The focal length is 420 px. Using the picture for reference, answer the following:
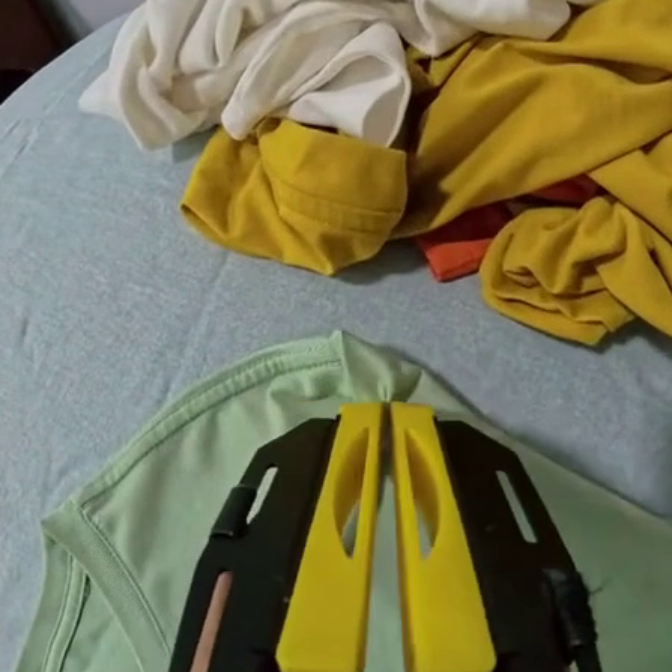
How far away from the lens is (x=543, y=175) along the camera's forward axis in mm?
175

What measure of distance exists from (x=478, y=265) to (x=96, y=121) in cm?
35.6

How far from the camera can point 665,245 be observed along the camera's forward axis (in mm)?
150

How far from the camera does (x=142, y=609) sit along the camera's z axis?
17.4cm

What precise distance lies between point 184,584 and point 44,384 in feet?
0.508

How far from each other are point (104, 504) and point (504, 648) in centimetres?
20.9

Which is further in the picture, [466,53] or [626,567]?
[466,53]

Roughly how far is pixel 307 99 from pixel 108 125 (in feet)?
0.765

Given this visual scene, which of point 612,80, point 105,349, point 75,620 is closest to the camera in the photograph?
point 612,80

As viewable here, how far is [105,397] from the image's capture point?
8.91 inches

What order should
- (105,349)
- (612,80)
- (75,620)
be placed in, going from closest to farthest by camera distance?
(612,80) → (75,620) → (105,349)

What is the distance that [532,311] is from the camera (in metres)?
0.201

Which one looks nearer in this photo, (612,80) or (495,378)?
(612,80)

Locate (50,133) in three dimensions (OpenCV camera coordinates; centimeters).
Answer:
(-27.8, -20.8, 34.6)

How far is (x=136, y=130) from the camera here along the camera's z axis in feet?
0.842

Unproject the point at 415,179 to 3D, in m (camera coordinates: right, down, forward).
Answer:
(0.039, -0.082, 0.214)

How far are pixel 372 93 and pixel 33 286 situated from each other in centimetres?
25.8

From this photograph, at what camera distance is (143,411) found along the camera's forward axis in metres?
0.220

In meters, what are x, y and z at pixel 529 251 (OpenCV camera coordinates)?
(0.092, -0.044, 0.192)

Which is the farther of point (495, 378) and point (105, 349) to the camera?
point (105, 349)

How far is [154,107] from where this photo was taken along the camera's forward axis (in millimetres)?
254

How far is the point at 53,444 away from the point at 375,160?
233 mm

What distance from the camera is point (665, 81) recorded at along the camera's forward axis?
136 millimetres
